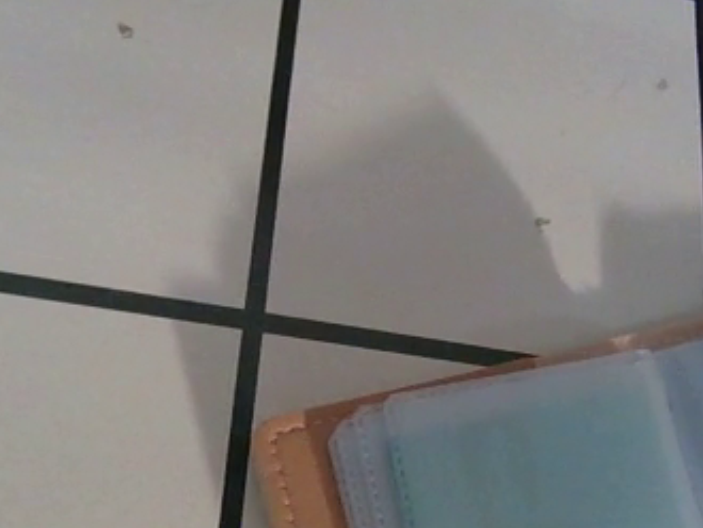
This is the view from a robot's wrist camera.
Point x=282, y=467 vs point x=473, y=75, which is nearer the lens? Comparing how far point x=282, y=467 and point x=473, y=75 are from the camera, the nearer is point x=282, y=467.
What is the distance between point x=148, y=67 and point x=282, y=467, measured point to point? The direct distance between point x=148, y=67 and point x=282, y=467 works out to 8.4 centimetres.
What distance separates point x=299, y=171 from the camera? Point x=299, y=171 sits 17.1 centimetres from the camera.
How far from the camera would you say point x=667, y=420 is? The picture puts point x=667, y=420 at a depth of 17.0 centimetres.
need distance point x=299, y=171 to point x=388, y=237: The real-world distance between point x=299, y=171 and point x=388, y=237 is approximately 2.2 centimetres.
